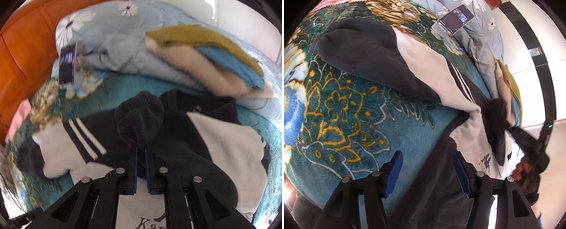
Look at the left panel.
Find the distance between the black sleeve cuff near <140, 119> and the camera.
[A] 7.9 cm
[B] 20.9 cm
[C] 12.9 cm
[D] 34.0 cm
[C] 12.9 cm
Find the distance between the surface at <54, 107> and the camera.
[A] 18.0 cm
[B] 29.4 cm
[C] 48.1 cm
[B] 29.4 cm
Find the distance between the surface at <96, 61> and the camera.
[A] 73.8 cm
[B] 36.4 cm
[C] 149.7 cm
[B] 36.4 cm
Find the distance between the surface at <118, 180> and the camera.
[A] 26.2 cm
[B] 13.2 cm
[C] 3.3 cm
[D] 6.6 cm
[D] 6.6 cm
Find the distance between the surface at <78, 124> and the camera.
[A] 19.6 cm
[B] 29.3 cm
[A] 19.6 cm
